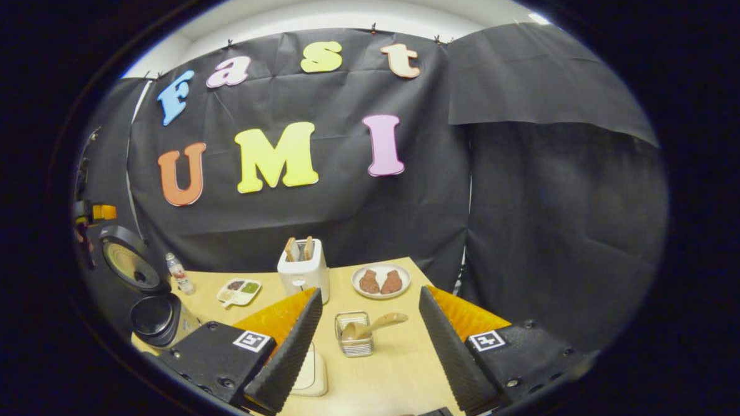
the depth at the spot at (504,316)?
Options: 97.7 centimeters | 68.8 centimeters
68.8 centimeters

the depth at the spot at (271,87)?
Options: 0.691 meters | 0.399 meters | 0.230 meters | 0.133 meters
0.691 meters

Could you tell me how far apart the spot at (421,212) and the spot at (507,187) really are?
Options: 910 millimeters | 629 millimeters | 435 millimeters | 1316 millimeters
435 millimeters

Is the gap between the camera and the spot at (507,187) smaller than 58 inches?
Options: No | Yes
Yes

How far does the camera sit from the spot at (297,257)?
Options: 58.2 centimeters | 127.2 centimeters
58.2 centimeters

